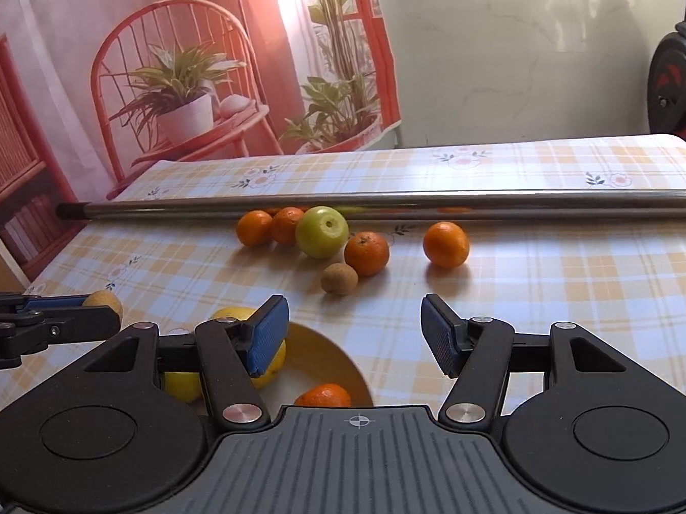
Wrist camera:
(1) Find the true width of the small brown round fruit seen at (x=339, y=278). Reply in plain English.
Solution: 3 cm, roughly.
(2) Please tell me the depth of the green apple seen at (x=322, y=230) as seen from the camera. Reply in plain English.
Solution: Looks like 33 cm.
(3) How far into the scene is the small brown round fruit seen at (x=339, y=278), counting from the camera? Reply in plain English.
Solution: It's about 30 cm away.
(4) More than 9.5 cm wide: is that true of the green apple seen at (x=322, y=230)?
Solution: no
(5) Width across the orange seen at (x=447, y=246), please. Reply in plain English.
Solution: About 4 cm, judging by the image.
